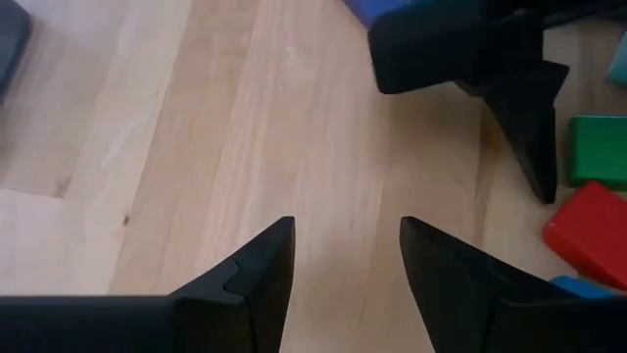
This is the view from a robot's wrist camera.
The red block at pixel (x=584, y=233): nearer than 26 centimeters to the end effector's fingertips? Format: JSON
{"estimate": true}
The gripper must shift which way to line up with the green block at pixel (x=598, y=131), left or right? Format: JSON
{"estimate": "right"}
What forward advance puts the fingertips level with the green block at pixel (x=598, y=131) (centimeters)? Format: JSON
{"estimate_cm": 5.0}
